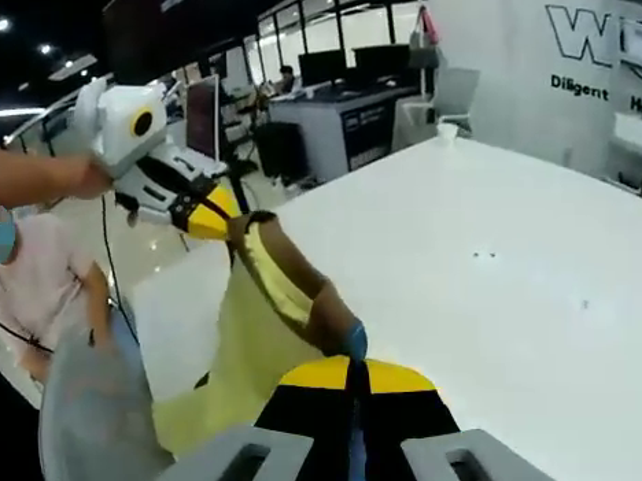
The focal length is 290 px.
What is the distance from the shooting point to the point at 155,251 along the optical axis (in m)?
2.217

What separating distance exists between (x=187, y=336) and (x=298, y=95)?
100.23 inches

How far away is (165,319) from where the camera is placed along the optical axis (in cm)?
48.9

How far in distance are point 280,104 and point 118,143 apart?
2.682m

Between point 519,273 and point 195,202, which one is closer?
point 195,202

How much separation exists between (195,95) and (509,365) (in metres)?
0.991

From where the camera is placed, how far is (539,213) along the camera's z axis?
532 mm

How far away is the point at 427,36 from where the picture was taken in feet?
6.330

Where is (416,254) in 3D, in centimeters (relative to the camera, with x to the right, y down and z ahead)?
(17.6, 2.7, 51.8)

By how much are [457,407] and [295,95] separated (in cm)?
275.1

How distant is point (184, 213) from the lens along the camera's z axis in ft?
0.775

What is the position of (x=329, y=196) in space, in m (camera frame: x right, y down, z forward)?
(0.023, -0.115, 0.760)

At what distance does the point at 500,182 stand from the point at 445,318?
1.617ft

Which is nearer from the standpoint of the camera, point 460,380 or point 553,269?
point 460,380

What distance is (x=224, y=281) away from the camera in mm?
554

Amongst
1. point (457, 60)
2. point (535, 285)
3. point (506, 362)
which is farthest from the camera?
point (457, 60)

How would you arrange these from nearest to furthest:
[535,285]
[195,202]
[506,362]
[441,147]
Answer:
[195,202] → [506,362] → [535,285] → [441,147]

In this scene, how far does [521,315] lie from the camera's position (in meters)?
0.351

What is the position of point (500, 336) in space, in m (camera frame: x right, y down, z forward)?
(0.247, 0.141, 0.337)

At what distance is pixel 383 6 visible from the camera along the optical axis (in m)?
2.819

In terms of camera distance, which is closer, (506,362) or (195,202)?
(195,202)

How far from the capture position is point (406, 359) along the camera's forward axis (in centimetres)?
35.2

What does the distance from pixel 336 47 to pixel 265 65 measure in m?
2.329
